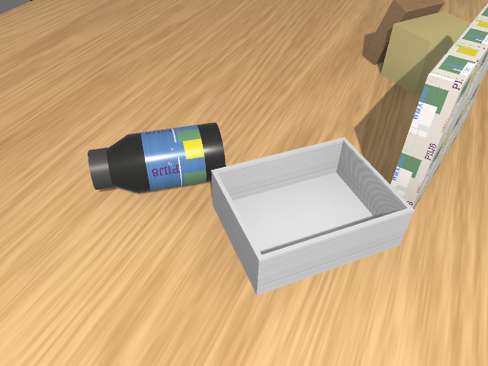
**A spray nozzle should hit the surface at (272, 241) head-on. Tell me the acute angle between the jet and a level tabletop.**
90°

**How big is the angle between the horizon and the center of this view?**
43°

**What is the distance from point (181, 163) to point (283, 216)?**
3 inches

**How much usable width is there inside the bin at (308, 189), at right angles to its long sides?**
3 inches

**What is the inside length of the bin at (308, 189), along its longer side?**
4 inches

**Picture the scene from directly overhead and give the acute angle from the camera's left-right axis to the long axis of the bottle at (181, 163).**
15°

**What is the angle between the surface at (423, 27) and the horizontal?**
0°

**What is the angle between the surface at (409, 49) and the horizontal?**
90°

